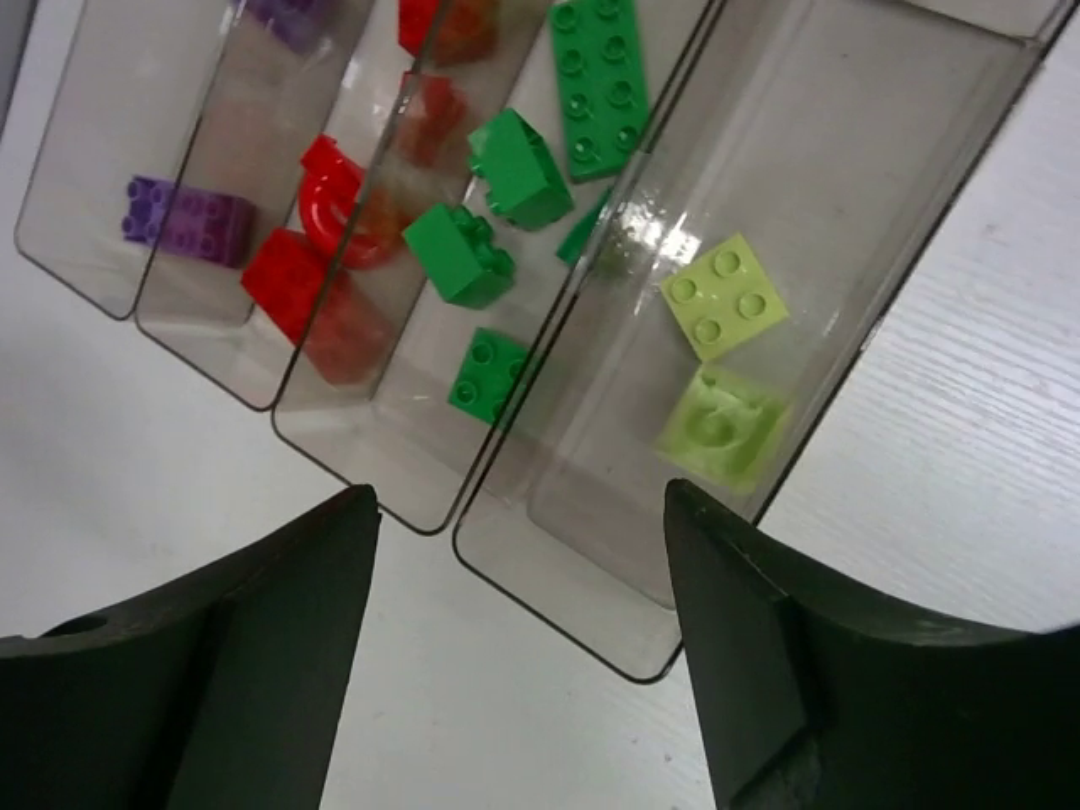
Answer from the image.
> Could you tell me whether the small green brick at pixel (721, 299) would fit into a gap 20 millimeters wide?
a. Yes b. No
b
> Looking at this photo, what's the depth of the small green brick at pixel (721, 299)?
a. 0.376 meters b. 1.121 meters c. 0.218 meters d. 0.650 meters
c
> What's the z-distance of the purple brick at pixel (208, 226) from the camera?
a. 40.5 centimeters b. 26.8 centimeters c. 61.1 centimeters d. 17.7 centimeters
b
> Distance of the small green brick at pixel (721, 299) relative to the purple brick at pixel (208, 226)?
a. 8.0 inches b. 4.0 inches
a
